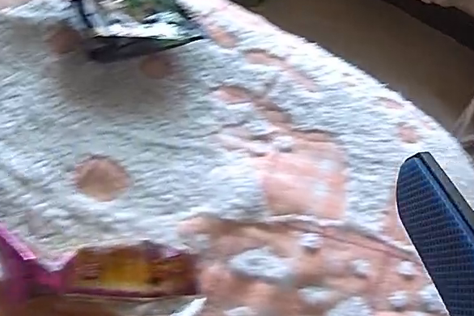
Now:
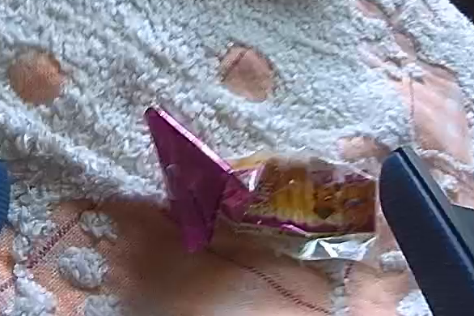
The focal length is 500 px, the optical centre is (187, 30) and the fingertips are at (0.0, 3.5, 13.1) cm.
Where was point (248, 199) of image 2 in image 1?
[71, 278]
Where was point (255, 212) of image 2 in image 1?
[83, 286]
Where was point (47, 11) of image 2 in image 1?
out of view
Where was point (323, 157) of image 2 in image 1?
[155, 239]
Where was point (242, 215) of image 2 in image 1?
[69, 289]
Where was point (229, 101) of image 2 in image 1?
[81, 204]
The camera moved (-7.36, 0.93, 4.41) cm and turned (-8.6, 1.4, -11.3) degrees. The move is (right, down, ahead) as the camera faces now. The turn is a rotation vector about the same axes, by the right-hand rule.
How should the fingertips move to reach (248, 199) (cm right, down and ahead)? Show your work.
Same point in image 1: (71, 278)
Lens distortion: too large to triangulate
Depth ~ 11.8 cm
Right of the camera ~ 1.5 cm
Down from the camera ~ 4.2 cm
From the fingertips = (right, down, depth) - fingertips = (1.5, 4.2, 11.8) - (0.0, 3.5, 13.1) = (1.5, 0.7, -1.3) cm
Between the fingers? yes
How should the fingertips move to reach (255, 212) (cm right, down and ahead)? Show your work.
Same point in image 1: (83, 286)
Lens distortion: too large to triangulate
Depth ~ 12.7 cm
Right of the camera ~ 1.8 cm
Down from the camera ~ 4.9 cm
From the fingertips = (right, down, depth) - fingertips = (1.8, 4.9, 12.7) - (0.0, 3.5, 13.1) = (1.8, 1.4, -0.4) cm
Between the fingers? maybe
